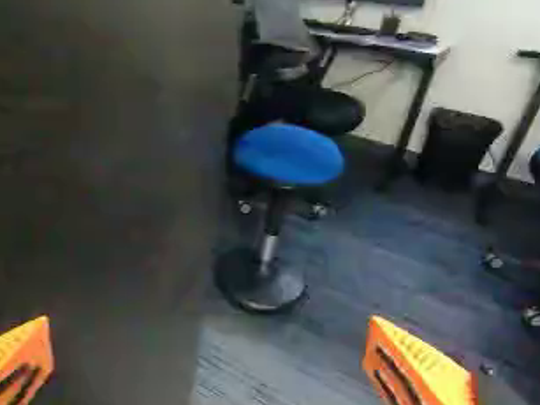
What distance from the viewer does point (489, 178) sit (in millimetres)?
2791

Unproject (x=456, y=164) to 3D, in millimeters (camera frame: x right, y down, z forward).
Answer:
(1063, -210, 2681)

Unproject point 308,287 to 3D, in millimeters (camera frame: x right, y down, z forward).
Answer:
(138, 323, 1602)

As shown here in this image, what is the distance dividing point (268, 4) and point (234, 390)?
5.284 ft

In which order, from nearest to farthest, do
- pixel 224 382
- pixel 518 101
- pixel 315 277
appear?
pixel 224 382
pixel 315 277
pixel 518 101

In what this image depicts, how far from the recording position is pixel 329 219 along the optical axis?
210.1cm

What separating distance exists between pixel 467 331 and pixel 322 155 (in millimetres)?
829

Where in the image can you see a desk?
(393, 46)

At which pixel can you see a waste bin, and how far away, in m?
[458,145], 2.628 m

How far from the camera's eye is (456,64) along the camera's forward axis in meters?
2.694

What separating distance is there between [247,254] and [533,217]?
1736 mm

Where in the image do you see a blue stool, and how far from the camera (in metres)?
(287, 155), 1.239 metres

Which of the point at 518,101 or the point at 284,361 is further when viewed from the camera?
the point at 518,101

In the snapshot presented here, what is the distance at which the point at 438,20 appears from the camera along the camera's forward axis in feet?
8.722

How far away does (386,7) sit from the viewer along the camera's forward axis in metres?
2.751

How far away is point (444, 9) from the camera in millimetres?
2629

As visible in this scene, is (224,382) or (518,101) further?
(518,101)

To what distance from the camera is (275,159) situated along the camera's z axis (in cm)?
121.2

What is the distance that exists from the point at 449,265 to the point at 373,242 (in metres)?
0.313

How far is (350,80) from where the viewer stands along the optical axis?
3.014 meters
